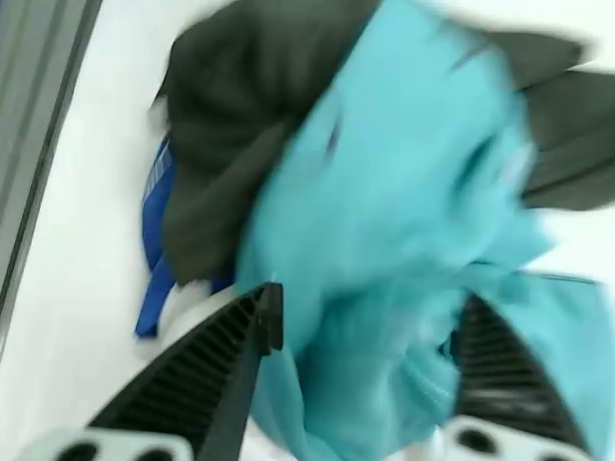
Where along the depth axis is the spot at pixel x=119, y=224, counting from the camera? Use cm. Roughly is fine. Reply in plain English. Along the camera's viewing axis, the spot at pixel x=119, y=224 is 32 centimeters out.
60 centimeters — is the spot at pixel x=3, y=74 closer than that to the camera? yes
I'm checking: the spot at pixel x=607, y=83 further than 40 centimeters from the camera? no
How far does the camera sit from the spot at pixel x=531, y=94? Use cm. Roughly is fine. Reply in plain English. The estimated depth of the spot at pixel x=531, y=94 from the camera is 23 centimeters.
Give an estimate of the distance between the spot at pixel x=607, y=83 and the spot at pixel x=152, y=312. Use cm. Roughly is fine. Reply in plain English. The spot at pixel x=607, y=83 and the spot at pixel x=152, y=312 sit about 30 centimeters from each other.
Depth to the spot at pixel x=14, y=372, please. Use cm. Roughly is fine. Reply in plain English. From where the picture was taken, the spot at pixel x=14, y=372 is about 35 centimeters away.
